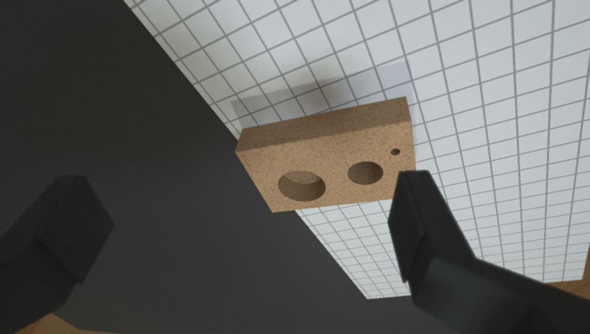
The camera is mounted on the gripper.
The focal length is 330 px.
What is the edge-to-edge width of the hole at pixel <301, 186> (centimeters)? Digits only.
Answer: 3.2
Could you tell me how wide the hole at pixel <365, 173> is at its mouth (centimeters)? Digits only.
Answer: 2.2
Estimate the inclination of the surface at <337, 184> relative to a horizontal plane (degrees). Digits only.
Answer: 0
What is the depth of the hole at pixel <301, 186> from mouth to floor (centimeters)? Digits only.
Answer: 1.7
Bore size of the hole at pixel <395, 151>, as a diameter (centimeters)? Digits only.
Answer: 0.5
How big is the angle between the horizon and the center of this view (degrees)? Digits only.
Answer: 43
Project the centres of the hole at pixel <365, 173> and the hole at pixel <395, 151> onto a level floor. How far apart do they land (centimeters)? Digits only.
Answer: 2.4
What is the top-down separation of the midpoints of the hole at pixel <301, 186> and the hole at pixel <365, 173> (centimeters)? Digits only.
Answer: 4.3
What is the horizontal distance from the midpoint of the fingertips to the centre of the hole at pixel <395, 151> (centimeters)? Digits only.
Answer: 8.1
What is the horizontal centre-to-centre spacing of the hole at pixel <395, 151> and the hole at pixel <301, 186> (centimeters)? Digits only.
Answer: 6.5
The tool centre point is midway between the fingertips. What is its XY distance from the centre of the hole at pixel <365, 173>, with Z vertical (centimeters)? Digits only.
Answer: 8.5
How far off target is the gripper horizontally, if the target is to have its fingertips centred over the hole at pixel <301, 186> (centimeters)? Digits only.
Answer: 8.6
